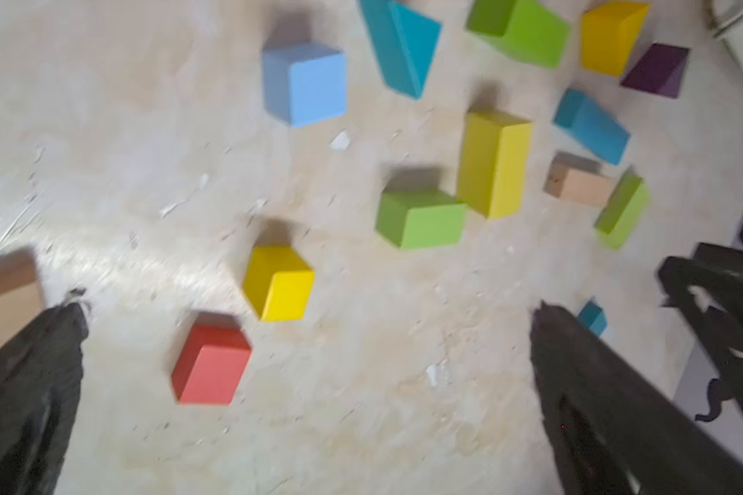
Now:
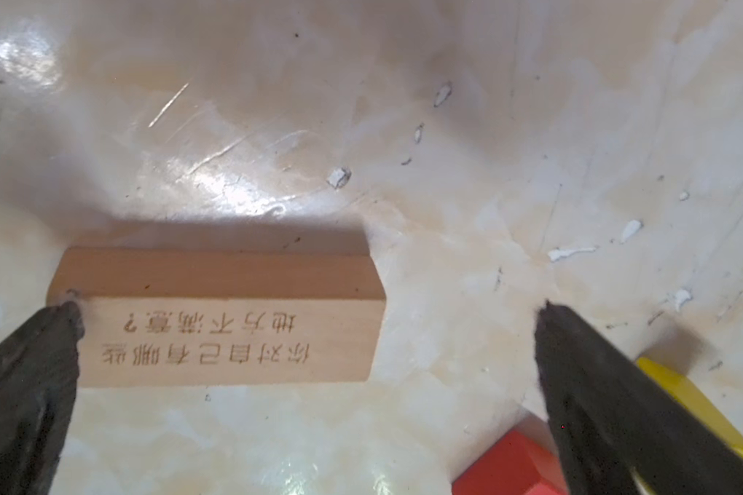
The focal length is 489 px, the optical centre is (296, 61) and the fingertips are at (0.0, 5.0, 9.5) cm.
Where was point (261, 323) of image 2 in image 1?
out of view
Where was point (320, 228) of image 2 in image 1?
out of view
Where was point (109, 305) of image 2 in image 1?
out of view
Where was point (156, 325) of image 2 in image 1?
out of view
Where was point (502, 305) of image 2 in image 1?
[144, 254]
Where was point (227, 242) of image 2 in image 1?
out of view
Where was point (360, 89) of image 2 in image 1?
out of view
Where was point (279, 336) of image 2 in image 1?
out of view
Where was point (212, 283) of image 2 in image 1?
out of view
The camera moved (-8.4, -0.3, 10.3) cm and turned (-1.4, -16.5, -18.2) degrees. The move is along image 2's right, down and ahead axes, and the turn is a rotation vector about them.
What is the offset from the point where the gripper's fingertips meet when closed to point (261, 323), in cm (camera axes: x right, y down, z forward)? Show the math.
Same point in image 1: out of view, so can't triangulate
Estimated depth ≈ 11.0 cm
Right of the camera ≈ -0.8 cm
Down from the camera ≈ 5.5 cm
Offset = (right, down, depth) - fingertips = (-0.8, 5.5, 11.0) - (0.0, 5.0, 9.5) = (-0.8, 0.5, 1.5) cm
Would closing now pinch that exact spot? maybe
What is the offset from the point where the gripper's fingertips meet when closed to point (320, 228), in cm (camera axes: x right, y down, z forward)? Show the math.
Same point in image 1: out of view, so can't triangulate
Estimated depth ≈ 12.2 cm
Right of the camera ≈ 0.6 cm
Down from the camera ≈ 3.9 cm
Offset = (right, down, depth) - fingertips = (0.6, 3.9, 12.2) - (0.0, 5.0, 9.5) = (0.6, -1.1, 2.7) cm
Would closing now pinch that exact spot? no
